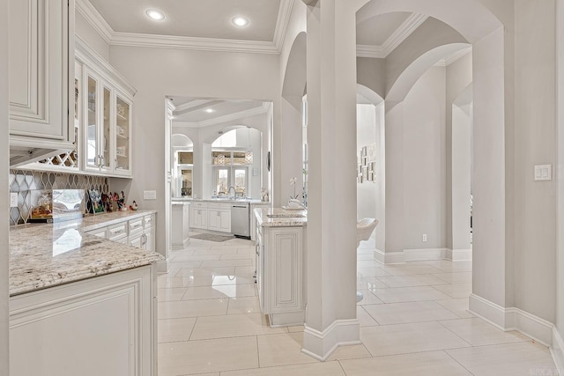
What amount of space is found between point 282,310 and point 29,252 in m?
1.75

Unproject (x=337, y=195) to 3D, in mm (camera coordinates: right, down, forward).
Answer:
(409, 52, 2066)

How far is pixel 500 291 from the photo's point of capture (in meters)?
2.35

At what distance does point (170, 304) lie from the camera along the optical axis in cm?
285

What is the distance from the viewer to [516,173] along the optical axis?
91.6 inches

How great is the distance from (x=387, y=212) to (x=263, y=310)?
8.81ft

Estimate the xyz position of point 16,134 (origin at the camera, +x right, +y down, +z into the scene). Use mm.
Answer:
(-1007, -204, 1070)

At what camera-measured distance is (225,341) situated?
215cm

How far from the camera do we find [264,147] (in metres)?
7.11

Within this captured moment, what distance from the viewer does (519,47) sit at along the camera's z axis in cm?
231

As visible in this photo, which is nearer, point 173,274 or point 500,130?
point 500,130

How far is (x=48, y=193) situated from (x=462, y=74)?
5.42 m

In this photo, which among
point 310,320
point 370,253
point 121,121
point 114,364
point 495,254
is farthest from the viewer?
point 370,253

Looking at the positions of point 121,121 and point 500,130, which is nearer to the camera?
point 500,130

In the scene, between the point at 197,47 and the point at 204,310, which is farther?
the point at 197,47

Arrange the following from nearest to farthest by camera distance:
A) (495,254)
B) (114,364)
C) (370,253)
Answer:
(114,364), (495,254), (370,253)

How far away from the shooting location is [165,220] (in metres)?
3.98

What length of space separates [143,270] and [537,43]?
10.2ft

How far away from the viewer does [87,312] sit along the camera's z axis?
101 centimetres

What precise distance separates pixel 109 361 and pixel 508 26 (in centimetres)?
347

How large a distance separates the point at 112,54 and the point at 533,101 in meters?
4.74

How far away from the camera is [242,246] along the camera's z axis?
221 inches

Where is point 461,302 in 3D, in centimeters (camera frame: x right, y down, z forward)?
(182, 116, 287)
